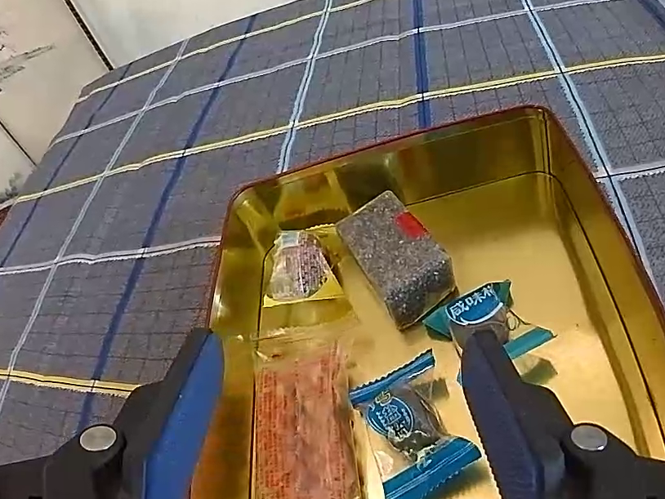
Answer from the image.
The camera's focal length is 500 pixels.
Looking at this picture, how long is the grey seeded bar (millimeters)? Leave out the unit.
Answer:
61
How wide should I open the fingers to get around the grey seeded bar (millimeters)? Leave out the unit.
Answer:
35
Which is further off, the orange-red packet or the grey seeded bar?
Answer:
grey seeded bar
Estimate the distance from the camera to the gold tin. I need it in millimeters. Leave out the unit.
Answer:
177
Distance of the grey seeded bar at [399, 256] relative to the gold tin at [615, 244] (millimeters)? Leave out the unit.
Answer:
95
